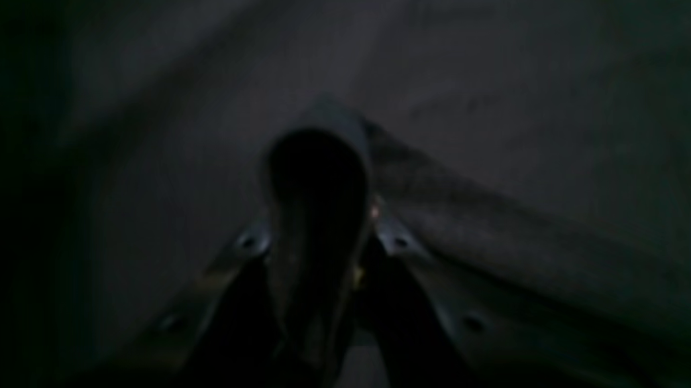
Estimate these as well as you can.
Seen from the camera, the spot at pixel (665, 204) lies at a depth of 28 centimeters.
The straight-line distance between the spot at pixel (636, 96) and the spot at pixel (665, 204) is 9 centimeters.
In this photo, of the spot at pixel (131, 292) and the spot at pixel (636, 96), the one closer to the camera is the spot at pixel (131, 292).
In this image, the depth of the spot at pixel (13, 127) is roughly 24 centimeters.
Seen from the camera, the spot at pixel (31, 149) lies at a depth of 23 centimeters.
